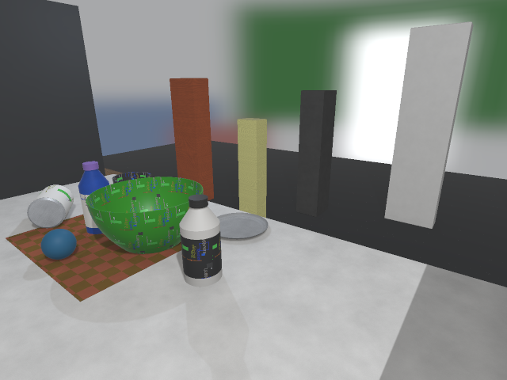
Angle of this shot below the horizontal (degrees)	18
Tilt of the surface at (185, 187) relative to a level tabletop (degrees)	81
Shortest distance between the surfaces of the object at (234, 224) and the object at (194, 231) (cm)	9
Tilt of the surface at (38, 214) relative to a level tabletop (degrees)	90
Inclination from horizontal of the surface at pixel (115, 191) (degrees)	82
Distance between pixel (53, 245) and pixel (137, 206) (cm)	19
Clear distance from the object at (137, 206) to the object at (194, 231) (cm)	4
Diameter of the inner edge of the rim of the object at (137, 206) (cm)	22
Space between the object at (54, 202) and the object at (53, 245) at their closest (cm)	13
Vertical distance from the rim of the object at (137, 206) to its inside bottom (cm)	10
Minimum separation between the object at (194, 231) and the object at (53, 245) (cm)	22
